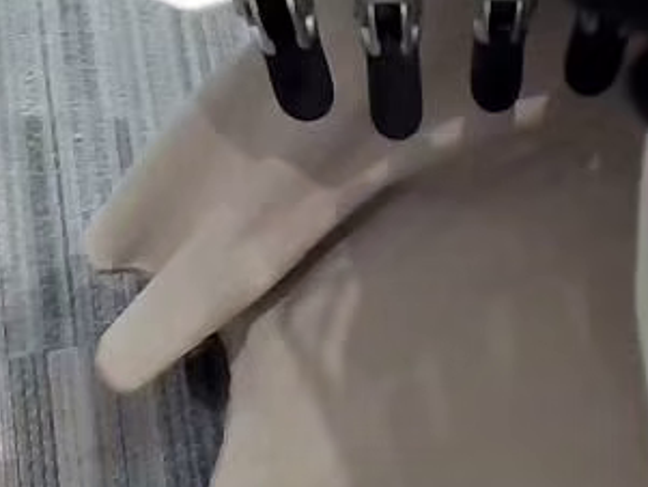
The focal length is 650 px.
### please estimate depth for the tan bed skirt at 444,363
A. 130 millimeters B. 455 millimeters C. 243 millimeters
C. 243 millimeters

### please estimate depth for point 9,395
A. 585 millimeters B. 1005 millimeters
A. 585 millimeters

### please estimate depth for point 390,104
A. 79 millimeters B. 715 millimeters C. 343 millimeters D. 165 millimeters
D. 165 millimeters

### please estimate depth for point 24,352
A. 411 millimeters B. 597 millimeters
B. 597 millimeters

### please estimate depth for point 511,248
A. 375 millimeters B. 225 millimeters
B. 225 millimeters

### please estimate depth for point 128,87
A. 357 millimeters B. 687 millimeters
B. 687 millimeters

